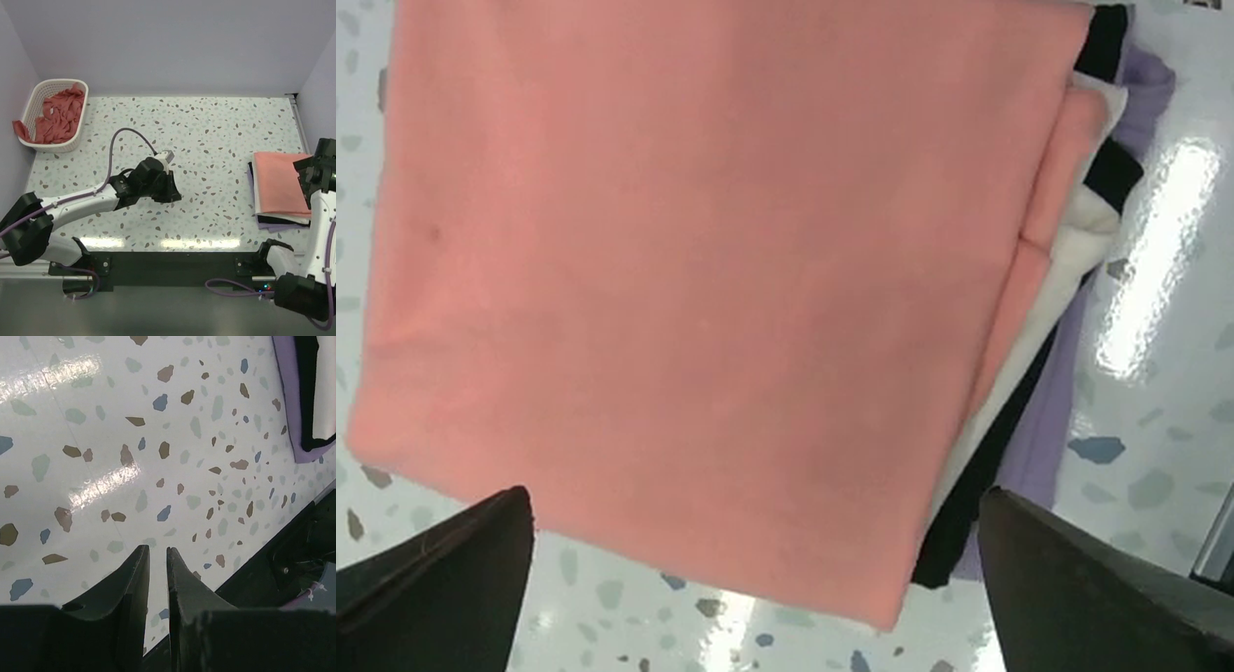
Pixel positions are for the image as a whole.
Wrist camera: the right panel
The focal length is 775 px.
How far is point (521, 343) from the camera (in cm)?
30.3
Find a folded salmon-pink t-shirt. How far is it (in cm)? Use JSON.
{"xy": [705, 267], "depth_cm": 27.5}
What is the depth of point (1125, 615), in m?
0.090
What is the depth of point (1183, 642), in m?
0.078
